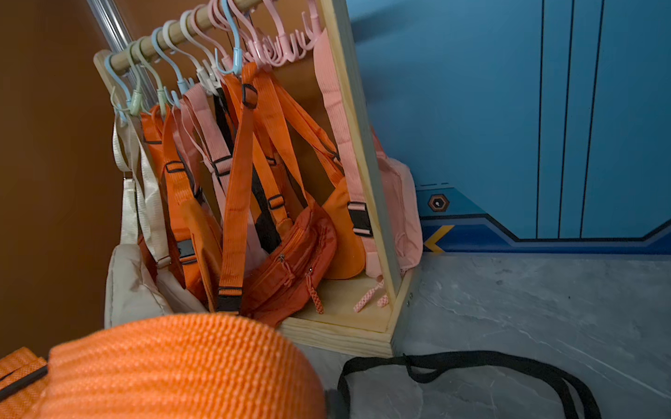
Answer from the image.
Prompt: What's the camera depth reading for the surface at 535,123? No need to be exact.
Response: 59cm

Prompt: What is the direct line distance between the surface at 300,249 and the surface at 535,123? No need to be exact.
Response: 48cm

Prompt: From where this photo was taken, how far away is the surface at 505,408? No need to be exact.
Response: 42cm

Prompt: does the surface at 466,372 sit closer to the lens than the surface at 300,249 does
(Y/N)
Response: Y

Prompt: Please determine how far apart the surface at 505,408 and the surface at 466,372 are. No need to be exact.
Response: 7cm

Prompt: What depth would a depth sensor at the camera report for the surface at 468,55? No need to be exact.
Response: 58cm

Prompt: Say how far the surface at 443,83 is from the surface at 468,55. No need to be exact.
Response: 6cm

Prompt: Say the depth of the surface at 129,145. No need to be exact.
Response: 63cm

